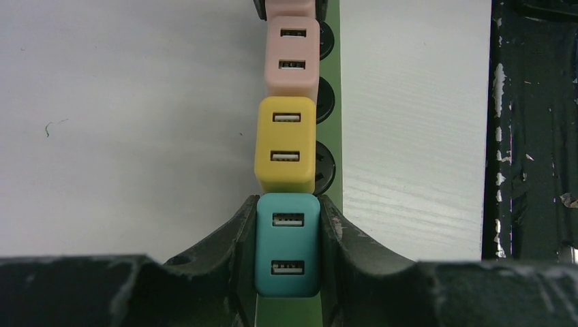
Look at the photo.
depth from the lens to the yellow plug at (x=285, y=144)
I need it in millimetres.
124 mm

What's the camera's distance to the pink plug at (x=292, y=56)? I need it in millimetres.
136 mm

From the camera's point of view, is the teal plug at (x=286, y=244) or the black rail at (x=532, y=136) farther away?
the black rail

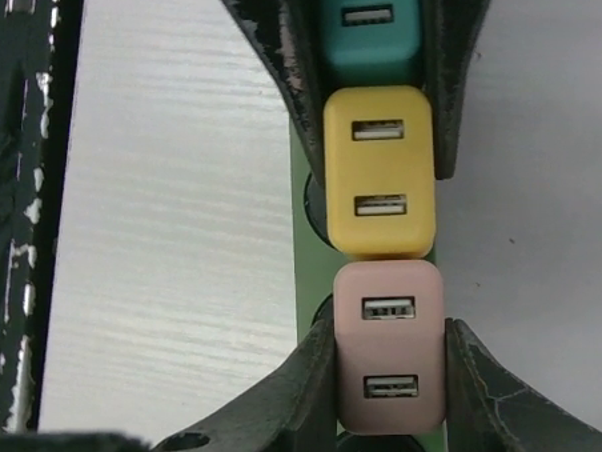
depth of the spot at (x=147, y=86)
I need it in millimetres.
235 mm

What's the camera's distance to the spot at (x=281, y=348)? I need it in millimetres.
220 mm

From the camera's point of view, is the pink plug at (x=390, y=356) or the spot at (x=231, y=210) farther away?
the spot at (x=231, y=210)

